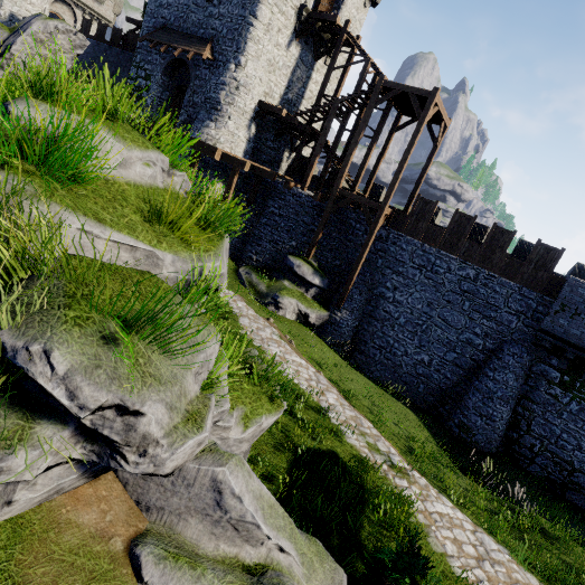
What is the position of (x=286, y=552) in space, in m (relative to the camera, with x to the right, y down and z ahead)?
(-0.04, 2.60, 3.69)

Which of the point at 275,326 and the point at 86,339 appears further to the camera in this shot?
the point at 275,326

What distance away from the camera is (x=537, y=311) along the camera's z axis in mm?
15758

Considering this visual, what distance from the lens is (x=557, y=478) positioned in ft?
51.6

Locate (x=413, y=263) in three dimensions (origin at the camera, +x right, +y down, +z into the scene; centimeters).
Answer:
(650, -157, 1866)

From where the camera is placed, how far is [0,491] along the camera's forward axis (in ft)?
8.55

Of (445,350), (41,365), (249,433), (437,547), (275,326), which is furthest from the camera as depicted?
(445,350)

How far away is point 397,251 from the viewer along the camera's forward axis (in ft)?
62.5

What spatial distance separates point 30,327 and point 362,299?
18.2 metres

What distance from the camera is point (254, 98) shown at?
20539 millimetres

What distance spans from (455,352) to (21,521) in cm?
1825

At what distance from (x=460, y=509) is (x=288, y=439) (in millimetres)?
4985

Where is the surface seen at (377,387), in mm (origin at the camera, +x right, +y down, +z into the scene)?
(4196, 4610, 17319)

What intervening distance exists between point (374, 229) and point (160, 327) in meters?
16.8

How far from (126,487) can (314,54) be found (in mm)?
26522

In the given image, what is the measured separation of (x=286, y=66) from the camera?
21.9 m

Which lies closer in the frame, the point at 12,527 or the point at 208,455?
the point at 12,527

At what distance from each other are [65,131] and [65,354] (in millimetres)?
2871

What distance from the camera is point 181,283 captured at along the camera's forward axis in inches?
173

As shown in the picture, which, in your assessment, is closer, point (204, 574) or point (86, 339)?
point (86, 339)

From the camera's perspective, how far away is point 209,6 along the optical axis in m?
20.6

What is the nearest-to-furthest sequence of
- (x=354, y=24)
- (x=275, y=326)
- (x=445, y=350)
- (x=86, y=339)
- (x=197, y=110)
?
(x=86, y=339) < (x=275, y=326) < (x=445, y=350) < (x=197, y=110) < (x=354, y=24)

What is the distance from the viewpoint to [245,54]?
19.5 m
